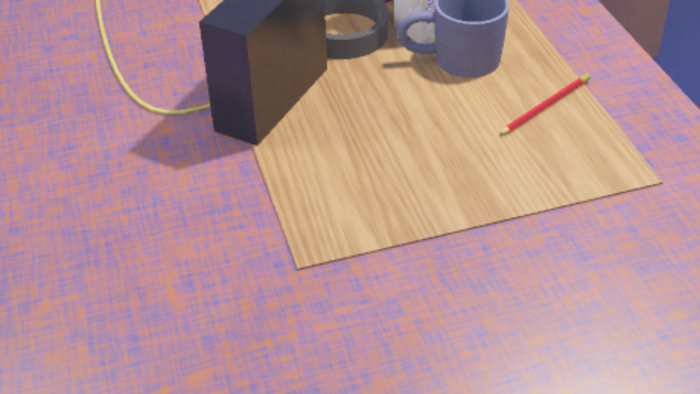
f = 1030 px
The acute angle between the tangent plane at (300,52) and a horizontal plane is 90°.
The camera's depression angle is 43°.
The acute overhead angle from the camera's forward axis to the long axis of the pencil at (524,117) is 49°.
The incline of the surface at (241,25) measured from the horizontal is 1°.
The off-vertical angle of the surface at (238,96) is 0°.
